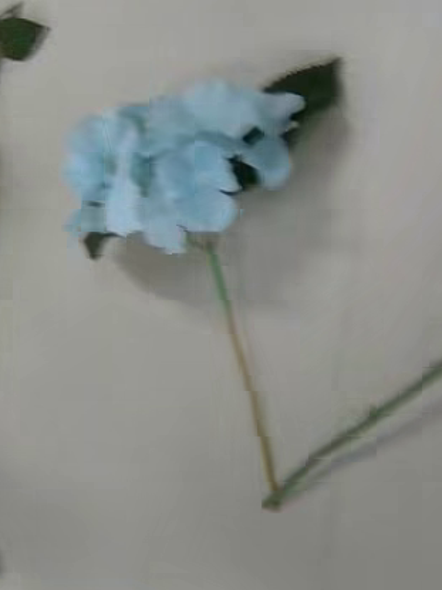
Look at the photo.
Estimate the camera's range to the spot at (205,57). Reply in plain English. The spot at (205,57) sits about 406 mm away.
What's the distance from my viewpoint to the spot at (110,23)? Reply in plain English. Somewhere near 479 mm.
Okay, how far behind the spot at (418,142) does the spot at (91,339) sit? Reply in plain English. Roughly 179 mm.
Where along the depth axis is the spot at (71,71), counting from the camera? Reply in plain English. The camera is 513 mm from the spot at (71,71).
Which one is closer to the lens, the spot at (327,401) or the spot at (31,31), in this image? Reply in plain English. Closer: the spot at (327,401)
